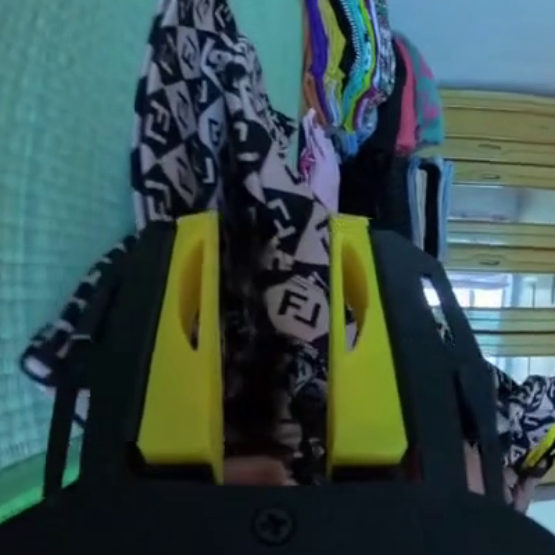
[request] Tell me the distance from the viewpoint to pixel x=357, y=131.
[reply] In camera coordinates, pixel x=357, y=131 has a depth of 1.272 m.
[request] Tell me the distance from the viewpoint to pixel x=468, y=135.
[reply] In camera coordinates, pixel x=468, y=135 has a depth of 1.725 m.
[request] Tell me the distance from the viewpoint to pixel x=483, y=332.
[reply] In camera coordinates, pixel x=483, y=332 has a depth of 1.798 m.
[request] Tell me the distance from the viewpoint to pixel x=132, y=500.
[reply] In camera coordinates, pixel x=132, y=500 has a depth of 0.054 m.
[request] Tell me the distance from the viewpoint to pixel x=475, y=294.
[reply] In camera coordinates, pixel x=475, y=294 has a depth of 1.781 m.
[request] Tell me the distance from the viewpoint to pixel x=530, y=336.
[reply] In camera coordinates, pixel x=530, y=336 has a depth of 1.731 m.
